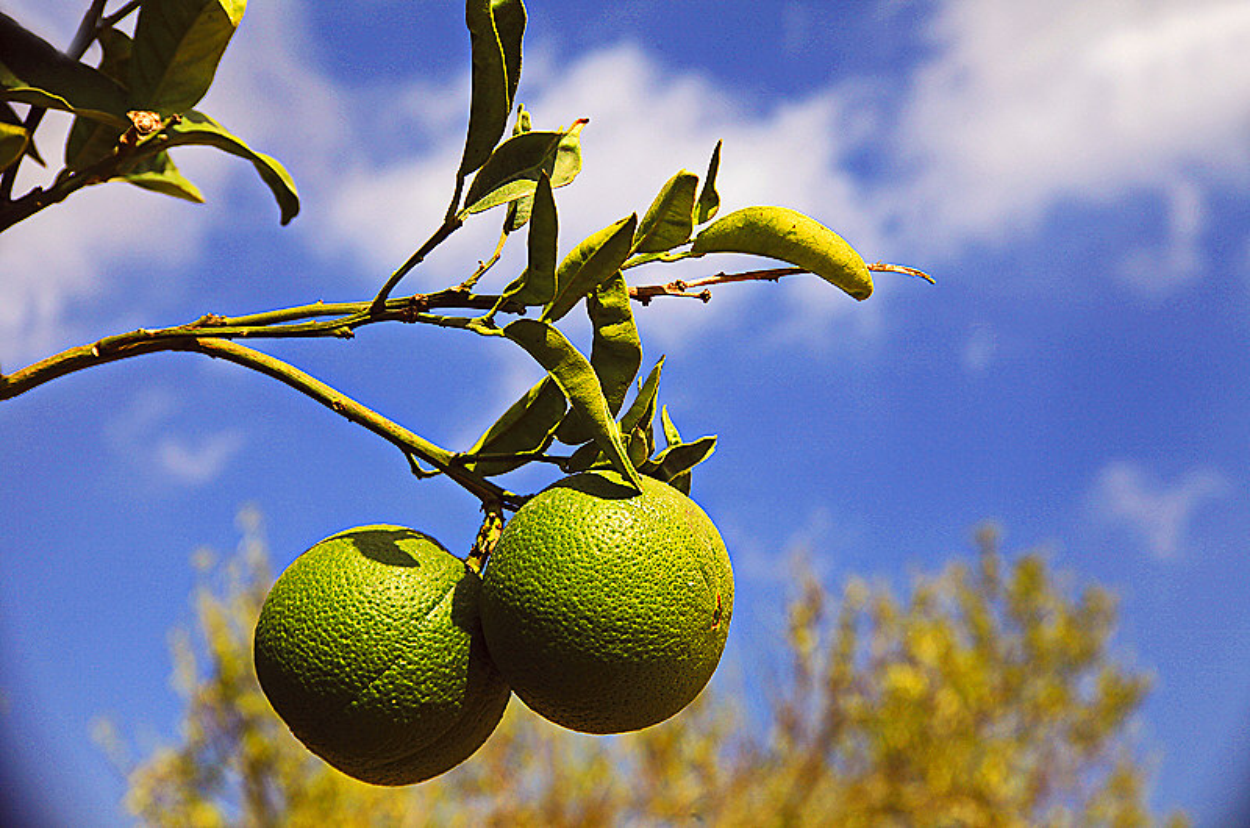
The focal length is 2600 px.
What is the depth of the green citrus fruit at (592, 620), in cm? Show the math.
Edges: (607, 473), (607, 735)
True span ~ 6.7 cm
Apparent span = 735 - 473 = 262 px
Distance from the camera = focal length * true span / apparent span = 2600 * 6.7 / 262 = 66.5 cm
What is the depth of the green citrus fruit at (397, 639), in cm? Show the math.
Edges: (384, 524), (384, 787)
True span ~ 6.9 cm
Apparent span = 787 - 524 = 263 px
Distance from the camera = focal length * true span / apparent span = 2600 * 6.9 / 263 = 68.2 cm
